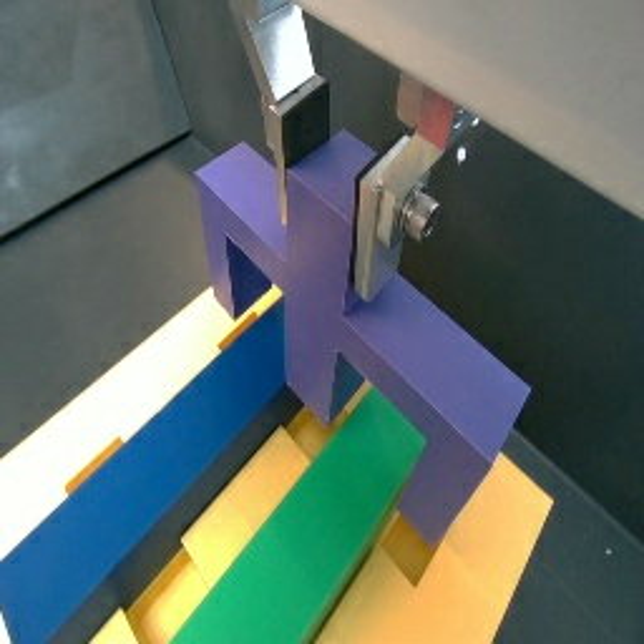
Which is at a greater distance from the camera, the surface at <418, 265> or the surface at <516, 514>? the surface at <418, 265>
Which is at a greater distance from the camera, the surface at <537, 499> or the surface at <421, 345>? the surface at <537, 499>
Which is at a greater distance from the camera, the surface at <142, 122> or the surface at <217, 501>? the surface at <142, 122>
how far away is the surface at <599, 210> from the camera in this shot 224 mm
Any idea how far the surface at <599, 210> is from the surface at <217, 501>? 247 mm
